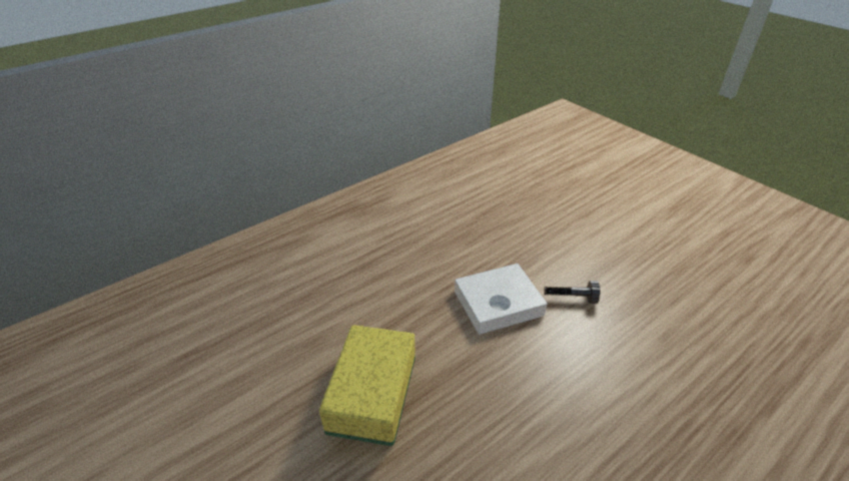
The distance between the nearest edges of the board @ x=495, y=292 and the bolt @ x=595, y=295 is 8 mm.
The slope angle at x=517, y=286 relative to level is 0 degrees.
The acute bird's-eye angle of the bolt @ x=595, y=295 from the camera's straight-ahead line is 87 degrees.
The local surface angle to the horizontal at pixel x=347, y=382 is 0 degrees.
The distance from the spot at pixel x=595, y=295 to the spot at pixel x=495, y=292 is 100 mm.
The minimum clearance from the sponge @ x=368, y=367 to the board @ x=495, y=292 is 68 mm.
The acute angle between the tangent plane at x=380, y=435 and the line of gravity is 1 degree.
